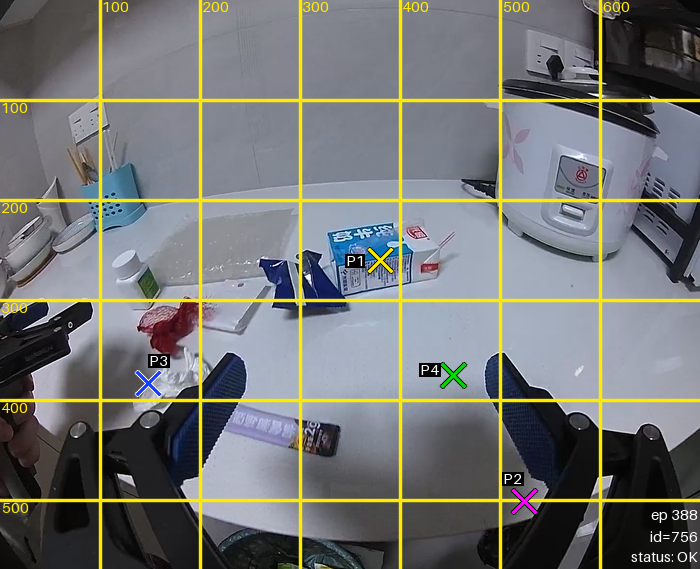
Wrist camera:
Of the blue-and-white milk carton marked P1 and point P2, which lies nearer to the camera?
Point P2
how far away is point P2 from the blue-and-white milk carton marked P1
0.241 metres
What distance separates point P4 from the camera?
0.220 metres
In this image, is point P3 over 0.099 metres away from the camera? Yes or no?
Yes
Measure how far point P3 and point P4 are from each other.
0.264 metres
